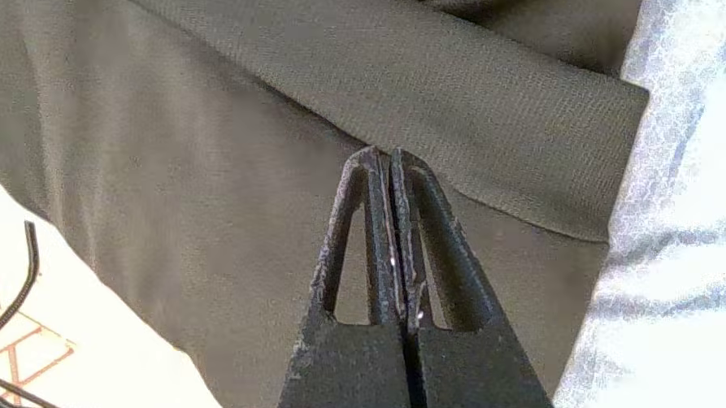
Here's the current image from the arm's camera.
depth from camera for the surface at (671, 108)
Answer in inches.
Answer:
Around 8.4in.
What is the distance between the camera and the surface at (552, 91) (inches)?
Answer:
8.0in or so.
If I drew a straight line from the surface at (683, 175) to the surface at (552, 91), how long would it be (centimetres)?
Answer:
About 6.8cm.
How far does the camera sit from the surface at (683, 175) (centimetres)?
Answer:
The surface at (683, 175) sits about 21.9cm away.
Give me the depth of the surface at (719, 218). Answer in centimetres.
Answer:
21.8cm or so.
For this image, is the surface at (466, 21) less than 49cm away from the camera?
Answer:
Yes.
